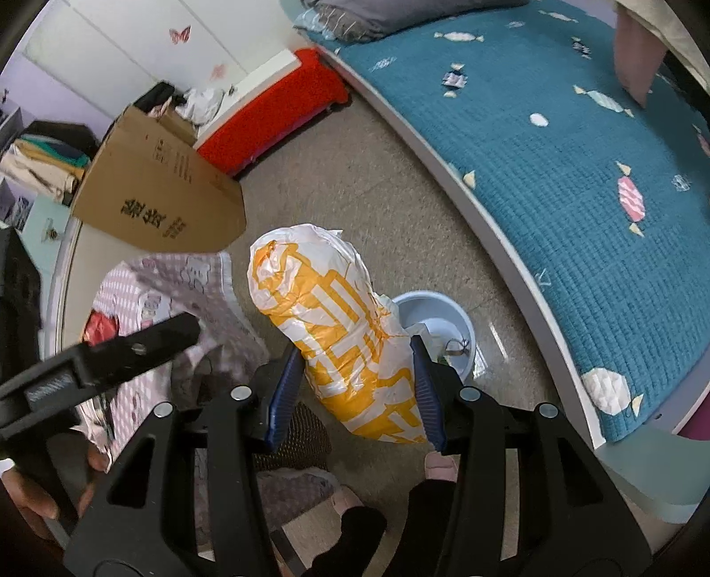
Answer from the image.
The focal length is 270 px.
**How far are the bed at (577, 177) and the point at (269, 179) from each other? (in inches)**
Approximately 52.3 inches.

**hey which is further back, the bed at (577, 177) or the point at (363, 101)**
The point at (363, 101).

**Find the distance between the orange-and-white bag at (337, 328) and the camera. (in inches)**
Approximately 4.0 inches.

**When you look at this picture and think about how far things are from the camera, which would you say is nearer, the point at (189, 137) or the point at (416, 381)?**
The point at (416, 381).

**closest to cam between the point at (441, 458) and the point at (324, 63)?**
The point at (441, 458).

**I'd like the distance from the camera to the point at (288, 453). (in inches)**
Approximately 20.4 inches.

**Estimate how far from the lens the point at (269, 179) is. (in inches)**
Approximately 52.0 inches.

